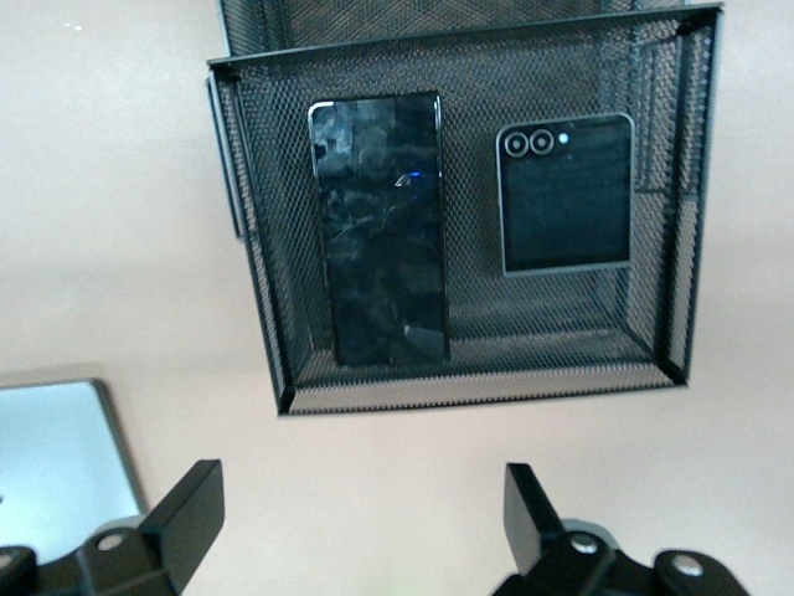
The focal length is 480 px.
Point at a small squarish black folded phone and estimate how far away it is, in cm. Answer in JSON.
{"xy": [566, 194], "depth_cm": 25.8}
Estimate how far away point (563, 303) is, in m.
0.405
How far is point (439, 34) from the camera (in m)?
0.223
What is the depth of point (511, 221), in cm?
26.5
